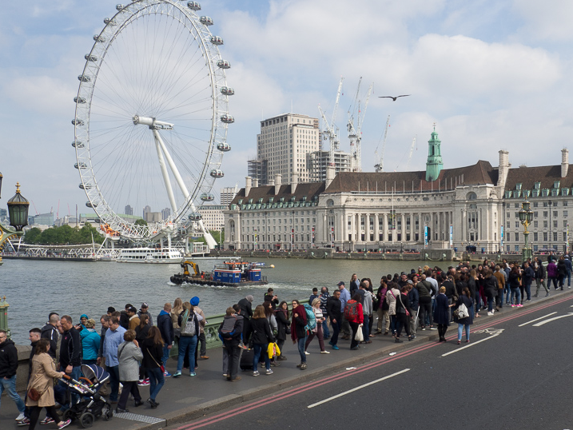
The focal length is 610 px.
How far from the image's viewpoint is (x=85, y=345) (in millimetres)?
13339

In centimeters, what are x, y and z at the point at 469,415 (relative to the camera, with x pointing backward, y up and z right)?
(-1135, -387, 353)

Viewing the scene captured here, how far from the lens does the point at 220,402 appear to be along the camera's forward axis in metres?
12.7

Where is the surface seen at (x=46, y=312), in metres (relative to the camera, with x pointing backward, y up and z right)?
(-51.86, -8.18, -19.77)

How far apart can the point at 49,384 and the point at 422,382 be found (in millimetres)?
8079

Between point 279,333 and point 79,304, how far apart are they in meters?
46.0

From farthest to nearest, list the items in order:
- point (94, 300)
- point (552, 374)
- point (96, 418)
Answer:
point (94, 300), point (552, 374), point (96, 418)

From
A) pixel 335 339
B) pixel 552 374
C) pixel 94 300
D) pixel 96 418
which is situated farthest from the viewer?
pixel 94 300

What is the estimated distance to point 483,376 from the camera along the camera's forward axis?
14.4 m

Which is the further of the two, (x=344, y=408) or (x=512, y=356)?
(x=512, y=356)

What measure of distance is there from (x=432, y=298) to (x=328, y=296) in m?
4.73

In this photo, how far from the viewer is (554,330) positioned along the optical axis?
20.5 meters

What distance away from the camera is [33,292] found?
7011 centimetres

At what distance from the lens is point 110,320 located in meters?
13.1

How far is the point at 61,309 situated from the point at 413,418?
47.2 metres

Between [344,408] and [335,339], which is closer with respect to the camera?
[344,408]

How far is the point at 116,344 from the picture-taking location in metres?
12.8

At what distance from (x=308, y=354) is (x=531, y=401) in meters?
7.23

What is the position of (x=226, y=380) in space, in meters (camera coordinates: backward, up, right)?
(-14.67, -4.01, -1.44)

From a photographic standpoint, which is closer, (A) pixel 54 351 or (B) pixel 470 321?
(A) pixel 54 351

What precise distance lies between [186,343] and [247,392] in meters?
2.53

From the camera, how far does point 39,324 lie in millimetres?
44543

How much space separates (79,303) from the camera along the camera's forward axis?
5863 centimetres
